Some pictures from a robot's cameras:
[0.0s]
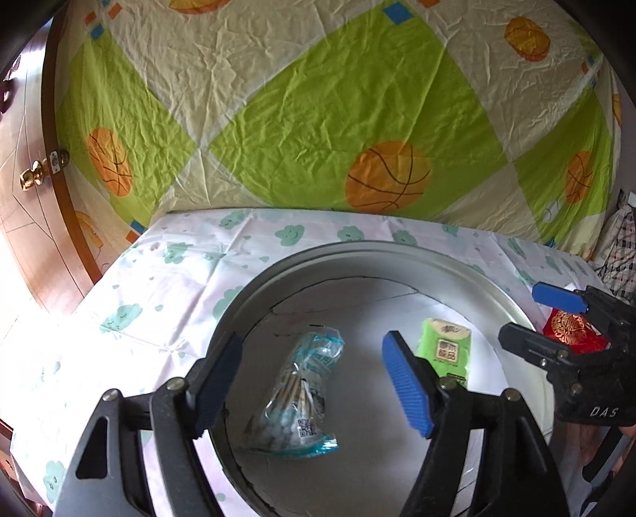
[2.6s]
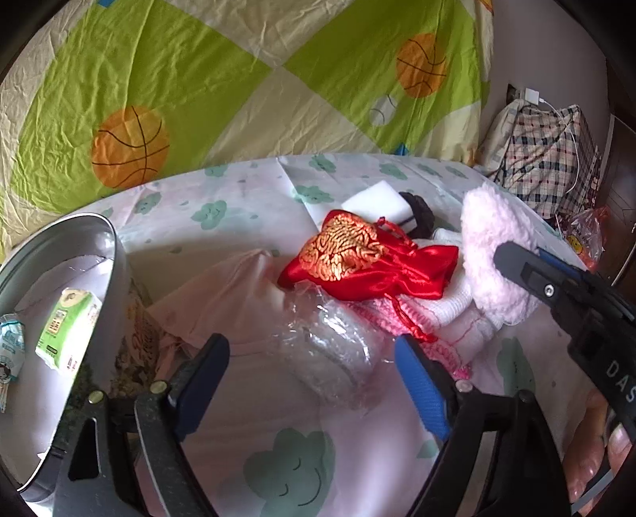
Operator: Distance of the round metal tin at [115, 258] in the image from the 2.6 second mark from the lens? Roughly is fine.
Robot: Looks like 11 cm.
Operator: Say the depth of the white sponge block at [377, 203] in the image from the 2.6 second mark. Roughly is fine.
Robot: Around 20 cm.
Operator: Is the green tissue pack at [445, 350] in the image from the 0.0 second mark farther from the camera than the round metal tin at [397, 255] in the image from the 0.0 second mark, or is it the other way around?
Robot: The round metal tin sits farther back.
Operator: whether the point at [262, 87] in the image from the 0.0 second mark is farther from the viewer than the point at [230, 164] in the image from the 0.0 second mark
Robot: No
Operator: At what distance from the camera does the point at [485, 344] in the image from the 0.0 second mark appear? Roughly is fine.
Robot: Approximately 20 cm.
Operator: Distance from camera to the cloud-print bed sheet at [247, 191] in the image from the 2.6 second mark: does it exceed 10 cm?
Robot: Yes
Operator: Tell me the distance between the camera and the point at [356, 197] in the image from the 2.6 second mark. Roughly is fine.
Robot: 21 cm, roughly.
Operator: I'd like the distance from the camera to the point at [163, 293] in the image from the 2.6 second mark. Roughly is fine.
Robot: Its depth is about 18 cm.
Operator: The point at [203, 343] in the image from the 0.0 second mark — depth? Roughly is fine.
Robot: The point at [203, 343] in the image from the 0.0 second mark sits about 22 cm away.
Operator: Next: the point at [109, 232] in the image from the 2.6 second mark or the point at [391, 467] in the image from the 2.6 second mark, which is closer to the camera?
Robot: Pretty sure it's the point at [391, 467] in the image from the 2.6 second mark.
